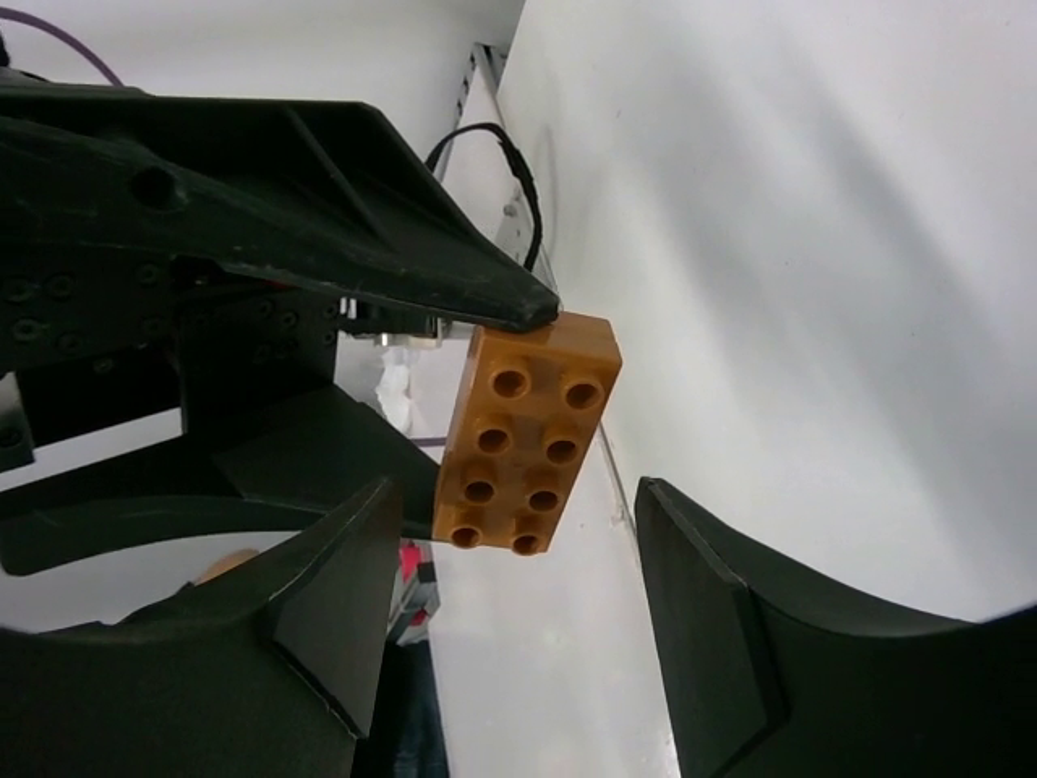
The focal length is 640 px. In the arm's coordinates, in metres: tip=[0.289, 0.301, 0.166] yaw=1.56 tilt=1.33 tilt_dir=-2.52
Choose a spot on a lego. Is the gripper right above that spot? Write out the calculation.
Lego: pixel (525, 438)
Where the gripper would land: (553, 487)
Offset right in the image ≈ 0.002 m
Offset up in the image ≈ 0.011 m
Image right, in the arm's axes = (cos(yaw), sin(yaw)) = (cos(1.56), sin(1.56)) = (0.011, 1.000)
Image up, in the arm's axes = (-sin(yaw), cos(yaw)) = (-1.000, 0.011)
Move = offset right × image right + offset up × image up = 0.002 × (0.011, 1.000) + 0.011 × (-1.000, 0.011) = (-0.011, 0.002) m
Goal = tip + move = (0.289, 0.301) + (-0.011, 0.002) = (0.278, 0.303) m
Length of the move = √((-0.011)² + 0.002²) = 0.011 m
Lined up (within 0.02 m)? 0.011 < 0.02, so yes
